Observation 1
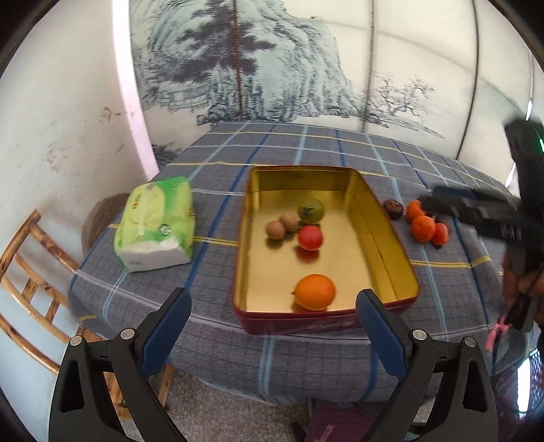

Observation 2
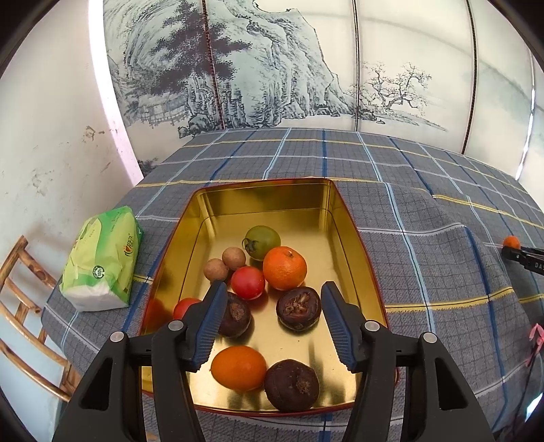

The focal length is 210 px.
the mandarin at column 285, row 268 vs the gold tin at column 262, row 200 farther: the gold tin
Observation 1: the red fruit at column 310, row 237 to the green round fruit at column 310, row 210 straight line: 5 cm
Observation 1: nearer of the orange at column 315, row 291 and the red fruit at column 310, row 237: the orange
